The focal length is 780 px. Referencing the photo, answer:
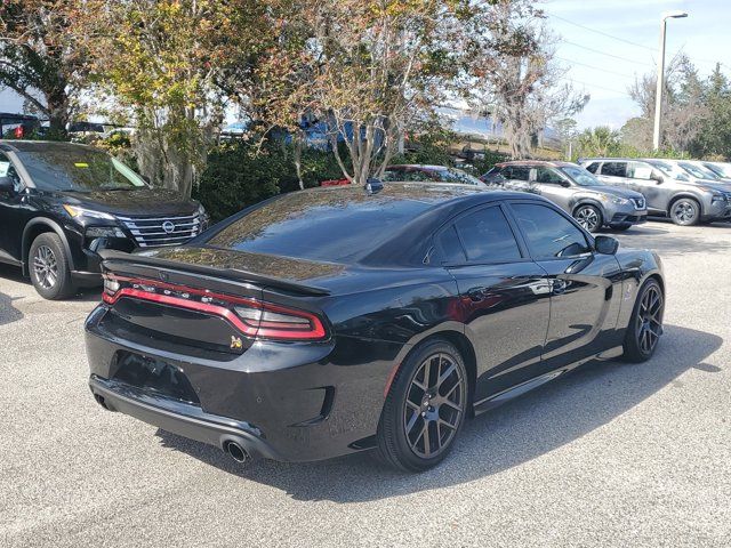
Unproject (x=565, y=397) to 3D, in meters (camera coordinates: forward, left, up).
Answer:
(5.51, -1.41, -0.87)

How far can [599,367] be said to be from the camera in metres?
6.32

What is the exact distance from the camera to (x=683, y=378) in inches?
236

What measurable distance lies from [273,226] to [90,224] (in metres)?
4.23

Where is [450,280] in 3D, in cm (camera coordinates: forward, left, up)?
(432, -47, -3)

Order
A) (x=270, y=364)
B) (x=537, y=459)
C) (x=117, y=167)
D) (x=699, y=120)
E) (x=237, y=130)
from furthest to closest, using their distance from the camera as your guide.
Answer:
(x=699, y=120) > (x=237, y=130) > (x=117, y=167) > (x=537, y=459) > (x=270, y=364)

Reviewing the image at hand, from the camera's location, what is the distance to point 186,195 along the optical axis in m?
13.5

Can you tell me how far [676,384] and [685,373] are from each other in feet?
1.08

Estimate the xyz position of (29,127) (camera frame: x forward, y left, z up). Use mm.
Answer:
(16047, 6897, 3009)

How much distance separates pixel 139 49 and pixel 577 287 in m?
8.16

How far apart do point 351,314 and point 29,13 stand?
1292cm

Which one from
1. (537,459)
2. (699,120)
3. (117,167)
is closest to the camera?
(537,459)

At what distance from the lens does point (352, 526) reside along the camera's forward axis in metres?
3.59

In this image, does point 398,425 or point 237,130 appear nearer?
point 398,425

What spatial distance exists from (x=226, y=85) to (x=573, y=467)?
11.0 meters

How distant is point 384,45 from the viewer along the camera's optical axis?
12906 mm

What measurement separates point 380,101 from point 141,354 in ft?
31.8

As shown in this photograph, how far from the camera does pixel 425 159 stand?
70.4 ft

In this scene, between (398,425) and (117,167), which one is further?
(117,167)

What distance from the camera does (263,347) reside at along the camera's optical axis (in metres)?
3.60

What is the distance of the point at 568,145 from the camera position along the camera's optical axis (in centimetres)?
4425

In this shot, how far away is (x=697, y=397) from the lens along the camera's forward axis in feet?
18.1

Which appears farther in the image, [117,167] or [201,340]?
[117,167]
